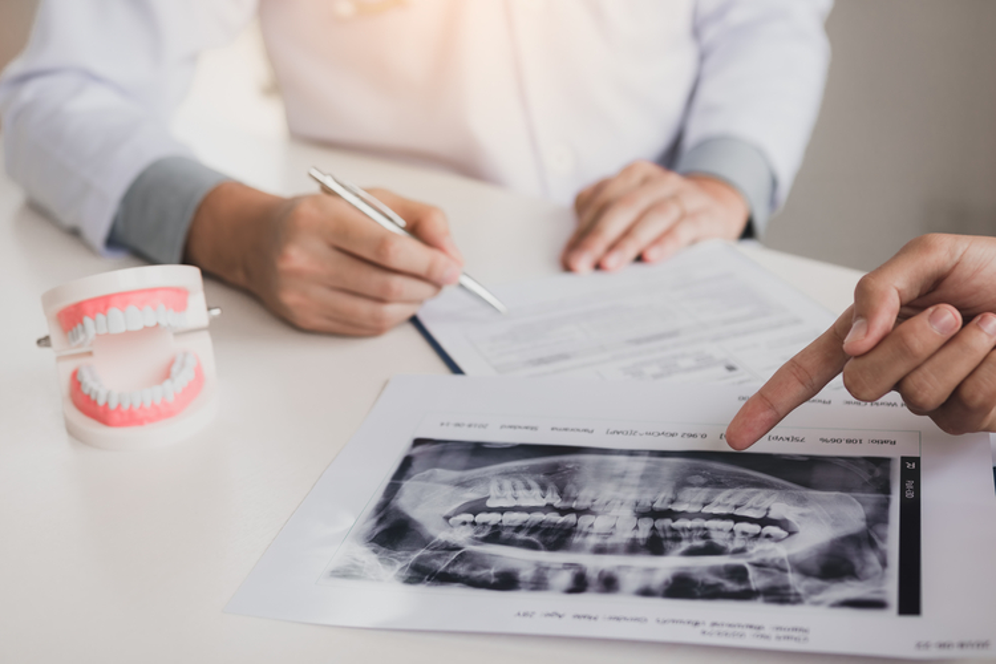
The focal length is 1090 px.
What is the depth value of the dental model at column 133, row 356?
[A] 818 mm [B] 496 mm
B
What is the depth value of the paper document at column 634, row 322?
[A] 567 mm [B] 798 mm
A
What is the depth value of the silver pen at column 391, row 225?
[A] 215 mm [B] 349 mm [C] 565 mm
C
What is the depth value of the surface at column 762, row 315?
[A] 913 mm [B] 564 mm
B
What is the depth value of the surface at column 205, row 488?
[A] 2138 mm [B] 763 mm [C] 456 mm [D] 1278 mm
C
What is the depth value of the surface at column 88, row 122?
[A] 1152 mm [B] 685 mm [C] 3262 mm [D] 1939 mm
B
